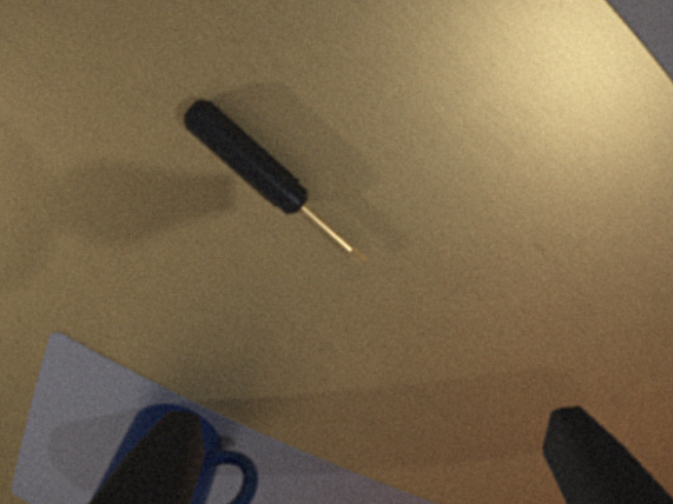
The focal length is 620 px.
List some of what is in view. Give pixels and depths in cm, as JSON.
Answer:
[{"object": "screwdriver", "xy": [256, 167], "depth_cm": 31.5}]

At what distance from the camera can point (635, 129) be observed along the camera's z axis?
0.310 metres

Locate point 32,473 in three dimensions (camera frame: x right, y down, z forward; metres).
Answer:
(-0.250, 0.187, 0.448)

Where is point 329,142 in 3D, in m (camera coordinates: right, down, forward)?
(-0.004, -0.058, 0.325)

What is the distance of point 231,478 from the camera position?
426 millimetres

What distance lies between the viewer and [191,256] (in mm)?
357

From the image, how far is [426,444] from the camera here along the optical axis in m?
0.403

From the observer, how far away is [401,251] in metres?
0.348

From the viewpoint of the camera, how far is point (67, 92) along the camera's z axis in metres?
0.322

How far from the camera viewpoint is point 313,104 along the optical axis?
1.041 feet

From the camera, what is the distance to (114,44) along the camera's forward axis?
1.015 feet
